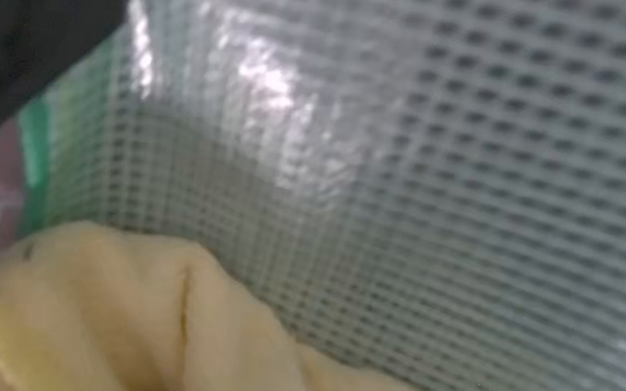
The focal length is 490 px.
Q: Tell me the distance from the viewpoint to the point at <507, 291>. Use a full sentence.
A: The camera's distance to the point at <507, 291> comes out to 0.075 m.
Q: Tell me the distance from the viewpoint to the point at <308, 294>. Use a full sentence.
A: The camera's distance to the point at <308, 294> comes out to 0.085 m.
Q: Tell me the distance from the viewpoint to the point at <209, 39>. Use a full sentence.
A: The camera's distance to the point at <209, 39> comes out to 0.062 m.
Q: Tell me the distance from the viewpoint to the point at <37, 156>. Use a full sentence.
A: The camera's distance to the point at <37, 156> comes out to 0.082 m.
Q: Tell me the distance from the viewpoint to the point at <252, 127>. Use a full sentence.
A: The camera's distance to the point at <252, 127> comes out to 0.069 m.
